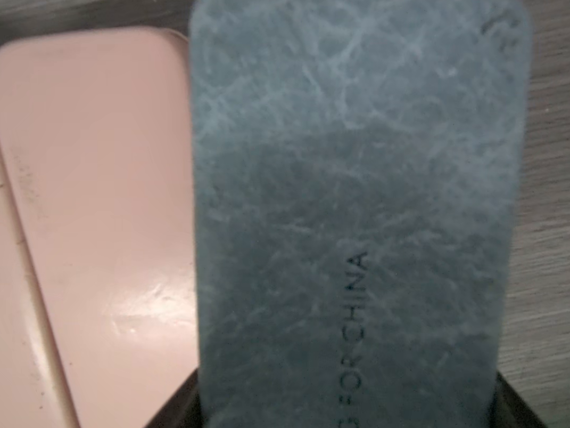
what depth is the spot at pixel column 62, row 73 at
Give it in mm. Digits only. 129
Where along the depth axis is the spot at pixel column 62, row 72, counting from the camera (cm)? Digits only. 12.9
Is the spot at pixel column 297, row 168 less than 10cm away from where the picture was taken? Yep
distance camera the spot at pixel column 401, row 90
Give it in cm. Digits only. 5.5
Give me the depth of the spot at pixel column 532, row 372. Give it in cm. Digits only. 15.7
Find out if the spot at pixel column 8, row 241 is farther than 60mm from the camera Yep
